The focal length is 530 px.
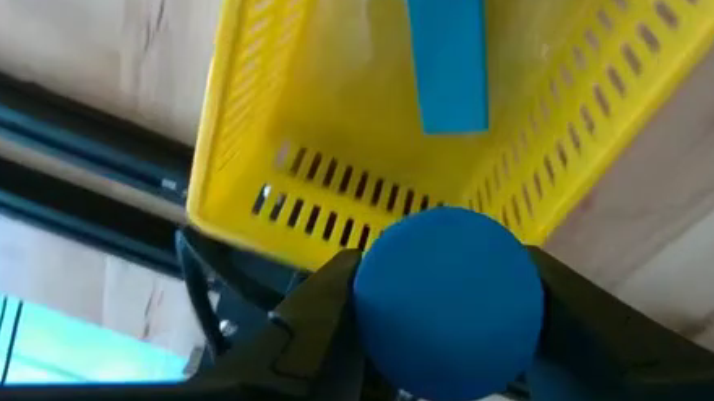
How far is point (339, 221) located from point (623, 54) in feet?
0.389

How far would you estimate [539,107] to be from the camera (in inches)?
7.20

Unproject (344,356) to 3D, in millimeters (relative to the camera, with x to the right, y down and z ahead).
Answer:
(-2, 24, 83)

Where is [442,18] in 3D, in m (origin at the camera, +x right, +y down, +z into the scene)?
(0.027, -0.057, 0.162)

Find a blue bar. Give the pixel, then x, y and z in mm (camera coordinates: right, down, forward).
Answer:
(448, 18), at (29, -57, 162)

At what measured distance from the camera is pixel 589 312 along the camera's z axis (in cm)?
7.4

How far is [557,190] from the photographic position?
157 mm

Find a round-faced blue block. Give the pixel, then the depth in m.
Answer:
(448, 301), 0.084 m

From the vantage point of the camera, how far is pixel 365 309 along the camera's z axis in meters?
0.087

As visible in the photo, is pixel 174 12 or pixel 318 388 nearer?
pixel 318 388

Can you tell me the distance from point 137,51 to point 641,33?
7.34 inches

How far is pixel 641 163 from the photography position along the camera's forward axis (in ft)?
0.674

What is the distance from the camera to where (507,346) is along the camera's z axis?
82 millimetres

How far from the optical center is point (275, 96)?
0.208 metres

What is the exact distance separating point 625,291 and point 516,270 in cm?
20.5

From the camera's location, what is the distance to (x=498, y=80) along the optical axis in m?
0.192

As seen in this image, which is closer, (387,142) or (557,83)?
(557,83)

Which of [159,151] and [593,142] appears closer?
[593,142]
